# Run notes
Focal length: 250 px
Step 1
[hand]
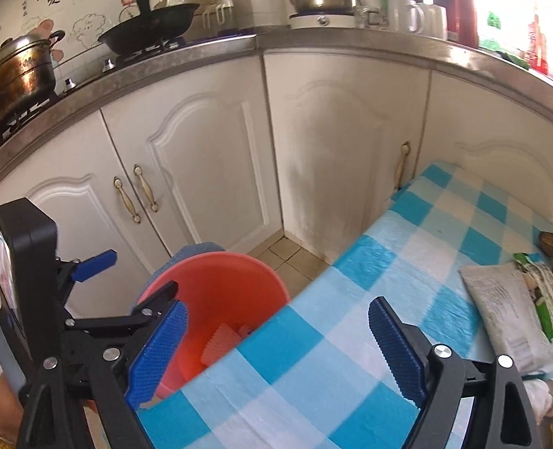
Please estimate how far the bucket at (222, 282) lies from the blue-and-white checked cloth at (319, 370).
25.7 cm or so.
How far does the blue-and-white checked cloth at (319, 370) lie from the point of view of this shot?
Looks like 15.5 cm.
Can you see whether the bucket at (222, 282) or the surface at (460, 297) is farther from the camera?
It's the bucket at (222, 282).
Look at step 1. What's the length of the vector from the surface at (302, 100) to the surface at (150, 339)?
58.6 cm
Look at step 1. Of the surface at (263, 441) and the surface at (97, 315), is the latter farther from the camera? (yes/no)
yes
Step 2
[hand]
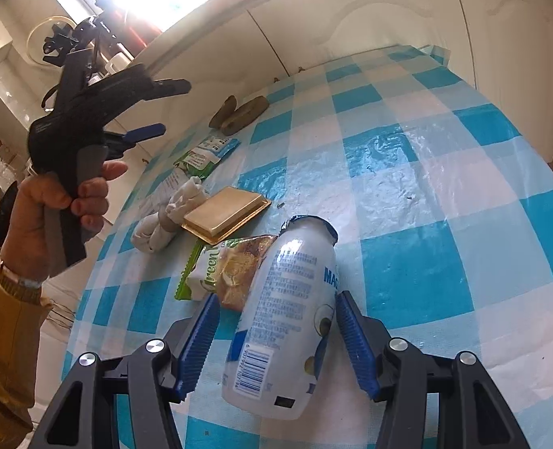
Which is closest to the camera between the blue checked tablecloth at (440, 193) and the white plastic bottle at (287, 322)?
The white plastic bottle is nearer.
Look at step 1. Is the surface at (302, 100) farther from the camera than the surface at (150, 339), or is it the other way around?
It would be the surface at (302, 100).
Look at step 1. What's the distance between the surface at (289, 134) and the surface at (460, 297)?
57.7 cm or so.
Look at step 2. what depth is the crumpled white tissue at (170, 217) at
22.5 cm.
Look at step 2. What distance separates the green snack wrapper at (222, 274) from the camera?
It's about 15.6 cm away.
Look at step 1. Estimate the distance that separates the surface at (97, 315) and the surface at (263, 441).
Around 64.6 cm.
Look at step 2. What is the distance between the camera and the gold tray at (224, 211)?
Maybe 19.8 cm.
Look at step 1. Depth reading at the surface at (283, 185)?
Around 79.9 cm.
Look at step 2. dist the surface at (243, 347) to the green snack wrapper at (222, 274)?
Approximately 7.2 cm.
